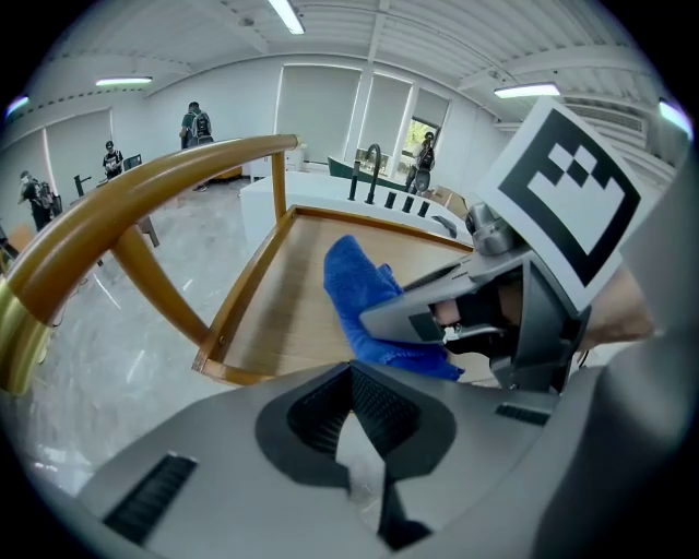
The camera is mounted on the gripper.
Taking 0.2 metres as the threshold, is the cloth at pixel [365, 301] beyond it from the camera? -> no
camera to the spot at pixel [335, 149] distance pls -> 2.784 metres
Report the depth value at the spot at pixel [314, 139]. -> 2.616 metres
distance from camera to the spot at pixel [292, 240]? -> 0.238 metres
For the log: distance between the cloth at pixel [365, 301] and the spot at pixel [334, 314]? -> 0.044 metres
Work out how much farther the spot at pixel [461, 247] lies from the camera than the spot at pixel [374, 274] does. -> 0.190 metres
